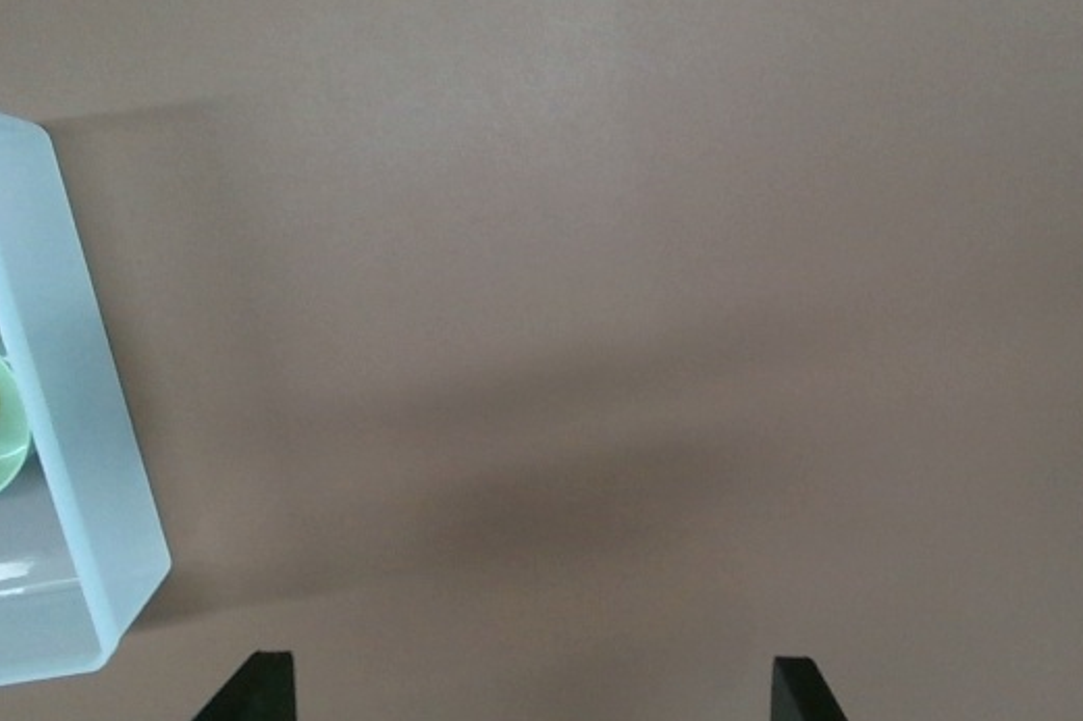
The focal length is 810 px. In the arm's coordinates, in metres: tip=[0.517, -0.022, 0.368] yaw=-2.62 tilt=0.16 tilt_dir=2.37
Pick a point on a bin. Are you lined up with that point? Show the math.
Bin: at (73, 420)
Going straight down, the gripper lands at: (546, 320)
Gap right in the image: about -0.273 m
Gap up in the image: about -0.035 m
Image right, in the arm's axes = (cos(yaw), sin(yaw)) = (cos(-2.62), sin(-2.62)) = (-0.867, -0.498)
Image up, in the arm's axes = (-sin(yaw), cos(yaw)) = (0.498, -0.867)
Move = gap right * image right + gap up * image up = -0.273 * (-0.867, -0.498) + (-0.035) * (0.498, -0.867) = (0.219, 0.166) m
Target = tip + move = (0.517, -0.022) + (0.219, 0.166) = (0.736, 0.144) m
Length of the move = sqrt(0.219^2 + 0.166^2) = 0.275 m
Lined up (within 0.02 m)? 0.275 >= 0.02, so no
